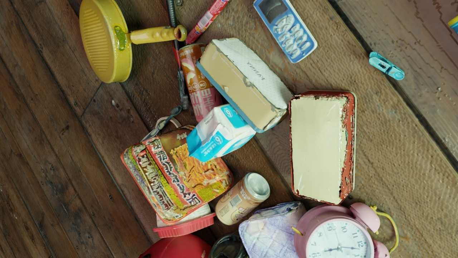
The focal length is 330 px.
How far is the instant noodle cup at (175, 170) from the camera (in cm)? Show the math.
Endpoints: (147, 139), (194, 211)
True span ≈ 16.7 cm
Apparent span = √((194 - 147)² + (211 - 139)²) = 86 px
Depth = focal length × true span / apparent span = 330 × 16.7 / 86 = 64.1 cm
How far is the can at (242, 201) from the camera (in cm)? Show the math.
Endpoints: (220, 220), (264, 178)
True span ≈ 12.0 cm
Apparent span = √((264 - 220)² + (220 - 178)²) = 61 px
Depth = focal length × true span / apparent span = 330 × 12.0 / 61 = 64.9 cm
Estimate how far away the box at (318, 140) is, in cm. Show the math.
Endpoints: (323, 90), (323, 202)
True span ≈ 17.1 cm
Apparent span = 202 - 90 = 112 px
Depth = focal length × true span / apparent span = 330 × 17.1 / 112 = 50.4 cm
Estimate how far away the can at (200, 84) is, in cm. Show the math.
Endpoints: (187, 45), (206, 114)
True span ≈ 13.7 cm
Apparent span = √((206 - 187)² + (114 - 45)²) = 72 px
Depth = focal length × true span / apparent span = 330 × 13.7 / 72 = 62.8 cm
